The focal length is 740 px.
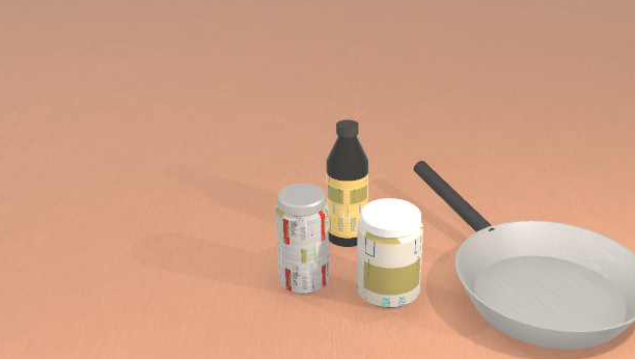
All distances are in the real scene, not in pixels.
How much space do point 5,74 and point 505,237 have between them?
1.25 metres

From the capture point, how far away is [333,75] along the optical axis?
1.69 m

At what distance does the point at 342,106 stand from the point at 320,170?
293 mm

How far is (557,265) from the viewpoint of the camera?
1.00 meters

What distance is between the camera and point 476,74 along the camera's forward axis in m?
1.68

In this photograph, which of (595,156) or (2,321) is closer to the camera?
(2,321)

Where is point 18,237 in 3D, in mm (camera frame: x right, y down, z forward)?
(-437, 84, 1099)

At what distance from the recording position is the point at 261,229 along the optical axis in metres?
1.10

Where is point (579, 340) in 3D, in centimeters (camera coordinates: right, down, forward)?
(29.6, 18.2, 83.5)

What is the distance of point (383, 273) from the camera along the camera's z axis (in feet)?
2.96

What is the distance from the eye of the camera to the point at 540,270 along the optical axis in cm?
99.0

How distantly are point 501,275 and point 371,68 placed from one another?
0.85 meters

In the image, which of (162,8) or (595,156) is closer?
(595,156)

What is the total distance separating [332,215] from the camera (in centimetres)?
104.4

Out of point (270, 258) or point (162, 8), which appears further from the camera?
point (162, 8)

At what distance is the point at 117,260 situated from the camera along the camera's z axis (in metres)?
1.04

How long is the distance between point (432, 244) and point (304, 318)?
24.1cm
